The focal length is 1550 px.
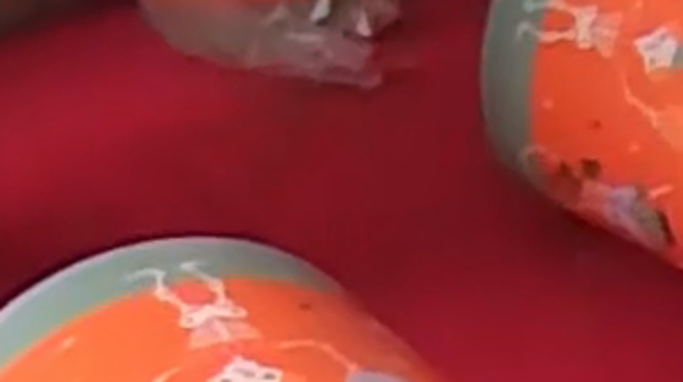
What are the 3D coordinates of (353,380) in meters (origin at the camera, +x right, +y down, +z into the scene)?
(0.003, 0.038, 0.314)

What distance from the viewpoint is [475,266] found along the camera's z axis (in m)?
0.601

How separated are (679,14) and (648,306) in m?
0.119

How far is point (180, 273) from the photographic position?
36.3 cm

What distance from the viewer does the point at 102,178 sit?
66.7cm

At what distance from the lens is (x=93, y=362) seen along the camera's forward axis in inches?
13.00

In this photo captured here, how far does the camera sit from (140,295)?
1.158 ft

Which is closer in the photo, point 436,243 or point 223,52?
point 436,243

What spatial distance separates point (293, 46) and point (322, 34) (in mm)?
16

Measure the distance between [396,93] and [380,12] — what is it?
0.064 m

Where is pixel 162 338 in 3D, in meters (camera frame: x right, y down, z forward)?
(-0.037, 0.031, 0.330)

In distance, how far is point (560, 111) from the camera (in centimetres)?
54.2

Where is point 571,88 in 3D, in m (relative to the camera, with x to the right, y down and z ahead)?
(0.080, -0.035, 0.535)

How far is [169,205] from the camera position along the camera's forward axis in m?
0.651

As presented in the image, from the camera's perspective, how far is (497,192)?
63.3 centimetres

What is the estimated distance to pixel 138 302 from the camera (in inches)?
13.74

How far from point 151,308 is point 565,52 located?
0.782ft

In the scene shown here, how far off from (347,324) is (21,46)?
52.0 cm

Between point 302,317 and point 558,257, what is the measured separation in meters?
0.269
